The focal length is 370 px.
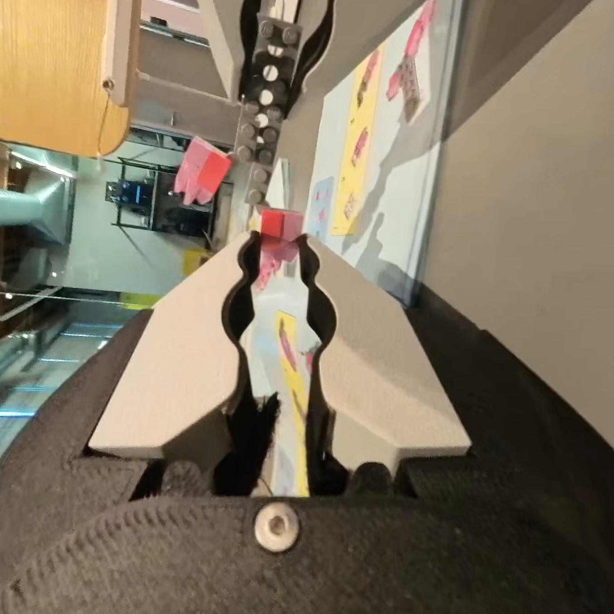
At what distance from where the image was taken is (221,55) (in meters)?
0.11

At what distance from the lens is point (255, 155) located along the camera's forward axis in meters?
0.13

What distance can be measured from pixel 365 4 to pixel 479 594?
0.12 m

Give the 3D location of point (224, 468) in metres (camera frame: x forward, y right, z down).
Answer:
(0.239, -0.055, 0.101)

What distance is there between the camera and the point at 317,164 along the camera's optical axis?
24.3 cm

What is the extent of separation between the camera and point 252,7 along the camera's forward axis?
0.313 ft

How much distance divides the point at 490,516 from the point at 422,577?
1.7 centimetres

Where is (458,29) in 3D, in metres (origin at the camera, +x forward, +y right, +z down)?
(0.129, 0.054, -0.102)

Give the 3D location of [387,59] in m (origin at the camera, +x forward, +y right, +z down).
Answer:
(0.171, 0.038, -0.121)

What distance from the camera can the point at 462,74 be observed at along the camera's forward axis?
4.98 inches

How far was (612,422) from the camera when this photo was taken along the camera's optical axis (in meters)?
0.08

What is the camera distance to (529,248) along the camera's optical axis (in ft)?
0.33

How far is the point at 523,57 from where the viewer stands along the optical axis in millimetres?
105

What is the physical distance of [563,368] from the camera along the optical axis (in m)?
0.09

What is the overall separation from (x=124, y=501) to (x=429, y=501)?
47 mm
